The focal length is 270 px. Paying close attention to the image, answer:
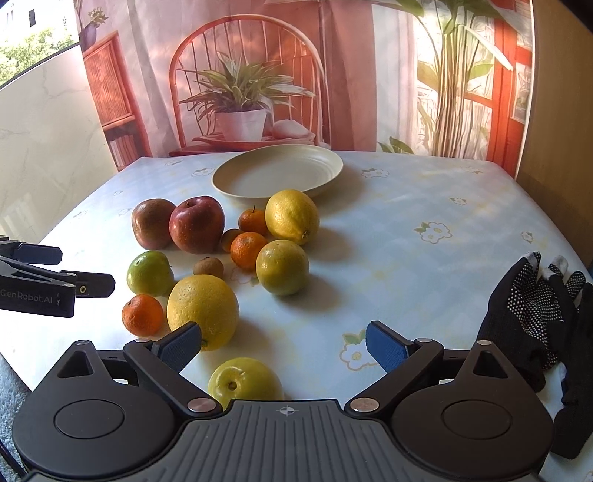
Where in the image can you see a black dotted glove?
(533,314)

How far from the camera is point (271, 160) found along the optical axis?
1.519ft

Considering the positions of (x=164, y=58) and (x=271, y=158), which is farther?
(x=164, y=58)

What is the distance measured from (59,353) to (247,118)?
2.029ft

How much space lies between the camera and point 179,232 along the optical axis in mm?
268

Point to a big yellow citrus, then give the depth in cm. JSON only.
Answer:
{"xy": [201, 311], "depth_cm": 18.1}

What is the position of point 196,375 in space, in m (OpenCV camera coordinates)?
(-0.066, 0.087, 0.193)

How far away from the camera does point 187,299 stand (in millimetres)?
185

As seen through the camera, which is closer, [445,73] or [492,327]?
[492,327]

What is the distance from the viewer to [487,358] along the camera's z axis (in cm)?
7.0

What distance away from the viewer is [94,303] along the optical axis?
26.5 cm

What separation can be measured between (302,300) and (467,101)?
578mm

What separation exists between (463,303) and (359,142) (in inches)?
19.95

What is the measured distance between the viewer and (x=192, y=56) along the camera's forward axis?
0.516m

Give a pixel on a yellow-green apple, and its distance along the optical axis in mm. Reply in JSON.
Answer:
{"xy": [244, 381], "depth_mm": 145}

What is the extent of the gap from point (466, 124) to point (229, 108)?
0.564 m

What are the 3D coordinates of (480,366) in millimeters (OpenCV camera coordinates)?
(66, 35, 71)

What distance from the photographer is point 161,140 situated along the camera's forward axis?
0.713 m

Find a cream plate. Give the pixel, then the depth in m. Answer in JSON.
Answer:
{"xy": [277, 172], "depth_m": 0.429}

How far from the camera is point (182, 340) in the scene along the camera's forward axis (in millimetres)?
106

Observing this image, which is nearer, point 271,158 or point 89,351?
point 89,351
